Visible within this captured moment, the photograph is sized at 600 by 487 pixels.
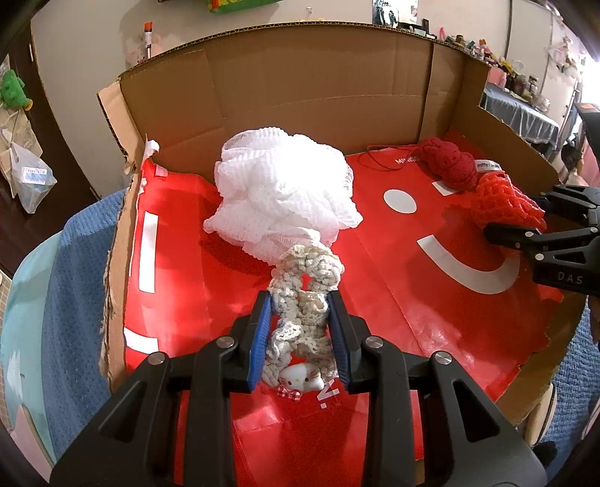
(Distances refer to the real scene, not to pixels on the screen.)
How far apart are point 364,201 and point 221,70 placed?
15.4cm

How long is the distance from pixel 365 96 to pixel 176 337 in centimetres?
23.5

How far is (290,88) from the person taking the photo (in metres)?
0.156

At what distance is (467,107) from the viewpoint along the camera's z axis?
192mm

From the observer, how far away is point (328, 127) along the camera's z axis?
0.195 m

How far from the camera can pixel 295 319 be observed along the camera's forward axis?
0.109 m

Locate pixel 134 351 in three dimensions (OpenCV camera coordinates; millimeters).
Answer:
(-74, 51, 76)

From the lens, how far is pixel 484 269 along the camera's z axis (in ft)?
0.462

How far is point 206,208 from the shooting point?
170 millimetres

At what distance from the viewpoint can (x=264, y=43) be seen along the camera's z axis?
11.9 centimetres

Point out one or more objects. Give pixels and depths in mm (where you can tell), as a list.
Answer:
- red bag (413, 300): 134 mm
- small white cat charm (300, 379): 95 mm
- white mesh puff (285, 195)

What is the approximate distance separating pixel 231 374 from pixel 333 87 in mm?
205

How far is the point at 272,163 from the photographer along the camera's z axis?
0.390 feet

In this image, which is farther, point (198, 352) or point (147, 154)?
point (147, 154)

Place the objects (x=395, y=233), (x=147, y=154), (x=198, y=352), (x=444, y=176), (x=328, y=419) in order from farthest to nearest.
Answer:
1. (x=444, y=176)
2. (x=395, y=233)
3. (x=147, y=154)
4. (x=328, y=419)
5. (x=198, y=352)

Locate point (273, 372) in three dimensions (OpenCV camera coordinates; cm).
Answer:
(-1.2, 6.5, 9.9)

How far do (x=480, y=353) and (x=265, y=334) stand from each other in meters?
0.142

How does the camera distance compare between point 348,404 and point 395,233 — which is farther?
point 395,233
